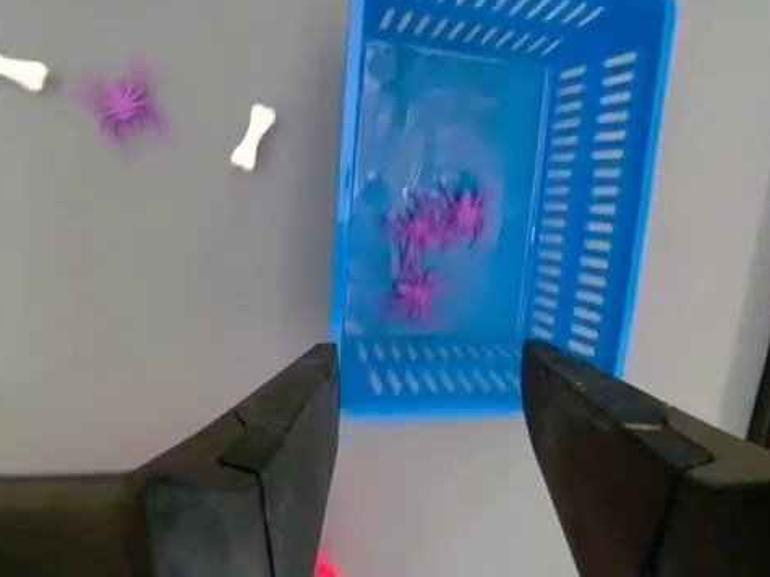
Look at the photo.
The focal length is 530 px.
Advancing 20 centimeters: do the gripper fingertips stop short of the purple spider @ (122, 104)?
no
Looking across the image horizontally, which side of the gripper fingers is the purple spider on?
left
